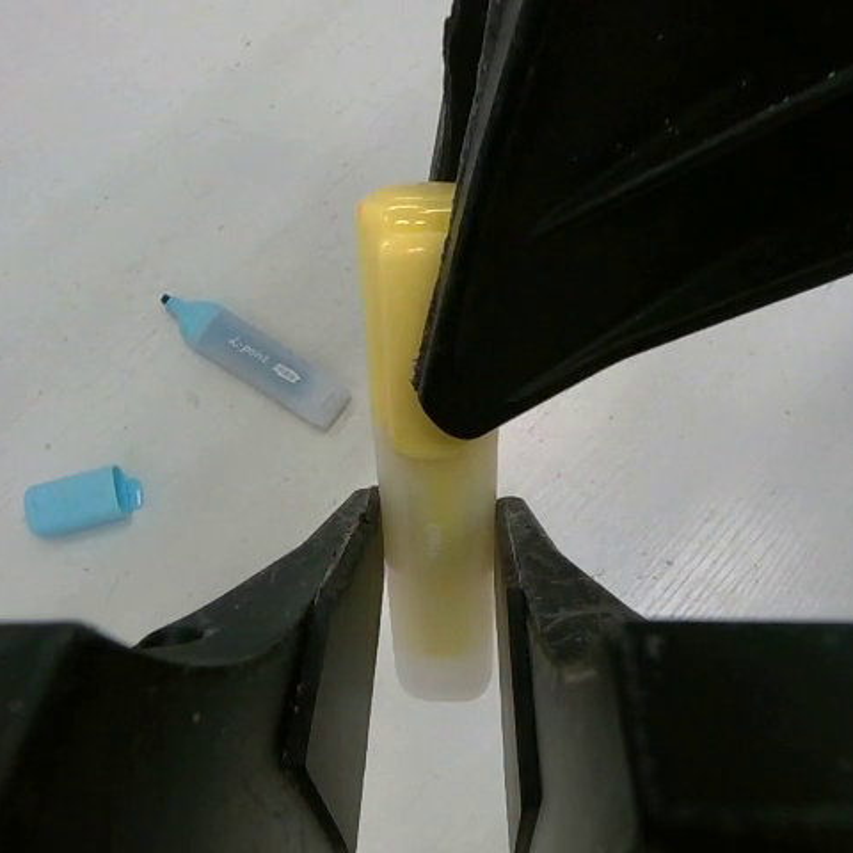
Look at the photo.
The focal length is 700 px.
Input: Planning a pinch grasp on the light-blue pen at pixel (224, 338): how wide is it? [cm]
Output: 2.4 cm
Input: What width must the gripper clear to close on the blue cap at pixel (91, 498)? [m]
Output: 0.023 m
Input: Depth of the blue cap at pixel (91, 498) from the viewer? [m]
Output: 0.298 m
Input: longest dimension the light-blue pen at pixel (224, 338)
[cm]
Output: 10.3 cm
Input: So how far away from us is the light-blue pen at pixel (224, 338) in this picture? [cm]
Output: 32.5 cm
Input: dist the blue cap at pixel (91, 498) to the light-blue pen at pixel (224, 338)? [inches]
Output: 3.6 in
